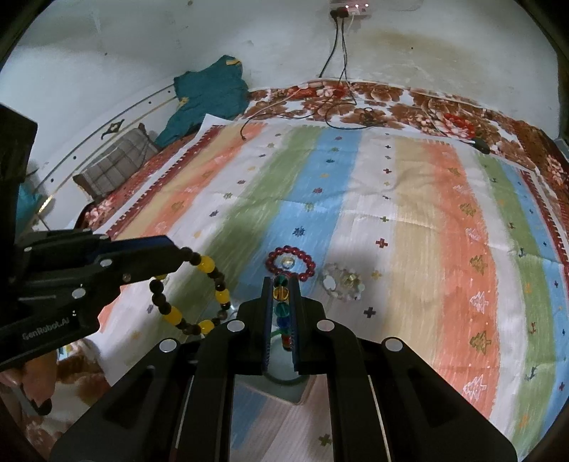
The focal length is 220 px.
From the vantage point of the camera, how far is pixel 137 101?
0.77 meters

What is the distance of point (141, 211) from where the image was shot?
1.703 feet

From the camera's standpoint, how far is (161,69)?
0.81 metres

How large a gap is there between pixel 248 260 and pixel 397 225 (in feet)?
0.86

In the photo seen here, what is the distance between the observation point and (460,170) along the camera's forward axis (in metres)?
0.41

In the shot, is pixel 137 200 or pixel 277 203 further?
pixel 137 200

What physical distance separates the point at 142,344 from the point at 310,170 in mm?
490

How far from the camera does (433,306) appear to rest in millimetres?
241

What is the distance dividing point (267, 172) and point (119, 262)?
18.16 inches

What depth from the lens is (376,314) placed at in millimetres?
255

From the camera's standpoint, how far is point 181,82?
908 millimetres

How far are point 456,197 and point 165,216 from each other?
0.67 m

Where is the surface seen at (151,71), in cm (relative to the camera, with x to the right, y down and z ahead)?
(-71.5, -86.9, 77.2)

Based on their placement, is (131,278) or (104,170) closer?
(131,278)

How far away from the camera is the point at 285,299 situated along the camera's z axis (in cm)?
11.4

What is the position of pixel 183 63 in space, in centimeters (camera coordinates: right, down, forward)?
(-60.1, -101.4, 90.9)

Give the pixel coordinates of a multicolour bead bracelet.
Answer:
(282, 305)

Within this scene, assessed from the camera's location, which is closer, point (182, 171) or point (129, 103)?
point (182, 171)
